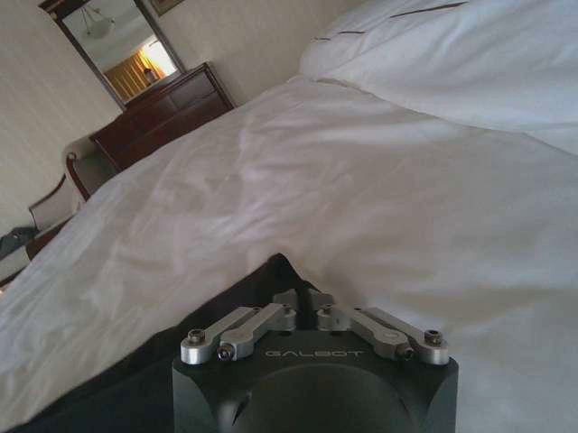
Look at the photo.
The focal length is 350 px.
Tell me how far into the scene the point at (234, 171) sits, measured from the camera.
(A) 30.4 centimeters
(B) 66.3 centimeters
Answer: (B)
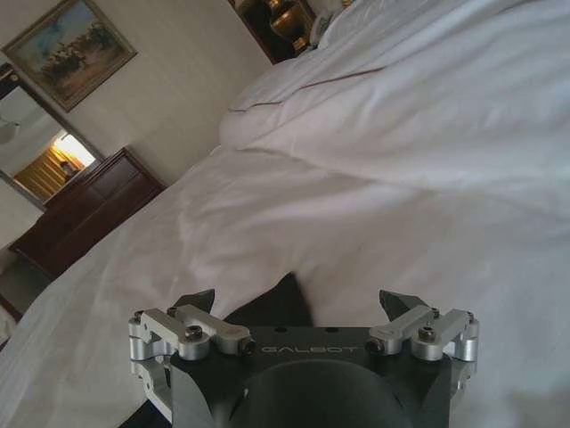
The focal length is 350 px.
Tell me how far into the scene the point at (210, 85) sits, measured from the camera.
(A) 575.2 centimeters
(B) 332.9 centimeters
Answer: (B)
